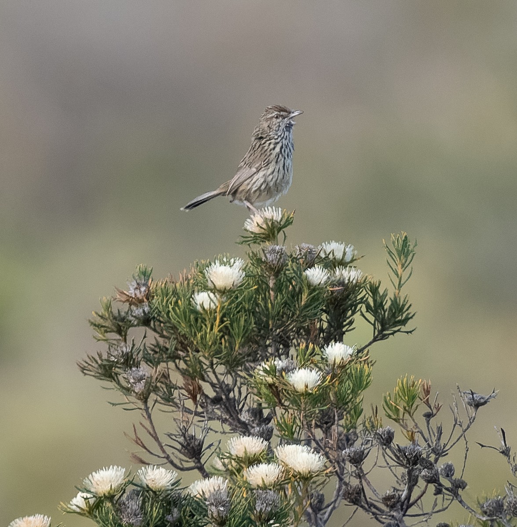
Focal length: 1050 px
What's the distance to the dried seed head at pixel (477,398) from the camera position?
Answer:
Roughly 42.8 inches
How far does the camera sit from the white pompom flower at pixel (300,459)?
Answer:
Roughly 40.0 inches
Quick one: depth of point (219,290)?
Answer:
Roughly 43.1 inches
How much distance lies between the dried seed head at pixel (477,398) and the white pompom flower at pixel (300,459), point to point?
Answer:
Roughly 8.0 inches
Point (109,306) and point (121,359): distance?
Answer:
Roughly 2.4 inches
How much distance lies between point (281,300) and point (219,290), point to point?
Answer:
Roughly 2.8 inches
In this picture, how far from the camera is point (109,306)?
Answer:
Roughly 44.8 inches
